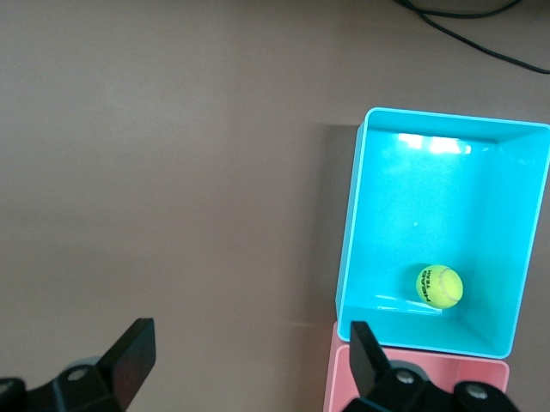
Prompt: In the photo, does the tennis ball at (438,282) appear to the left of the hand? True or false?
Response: false

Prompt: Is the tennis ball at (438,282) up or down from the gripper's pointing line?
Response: down

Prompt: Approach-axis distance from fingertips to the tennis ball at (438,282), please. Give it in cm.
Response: around 31.0 cm

